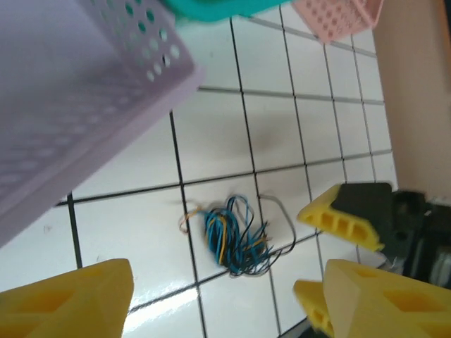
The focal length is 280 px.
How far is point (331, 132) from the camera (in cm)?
44.6
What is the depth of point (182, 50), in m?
0.204
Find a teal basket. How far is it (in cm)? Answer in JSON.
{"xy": [207, 10], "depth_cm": 18.6}
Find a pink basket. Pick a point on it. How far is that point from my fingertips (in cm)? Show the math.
Where the fingertips would meet: at (228, 272), depth ≈ 9.4 cm
Pink basket: at (332, 19), depth ≈ 41.0 cm
Ahead = object depth − fingertip depth = 41.0 − 9.4 = 31.6 cm
Right of the fingertips ≈ 16.0 cm
Down from the fingertips ≈ -25.9 cm
Total distance = √(ahead² + right² + down²) = √(31.6² + 16.0² + (-25.9)²) = 43.9 cm
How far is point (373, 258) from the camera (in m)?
0.483
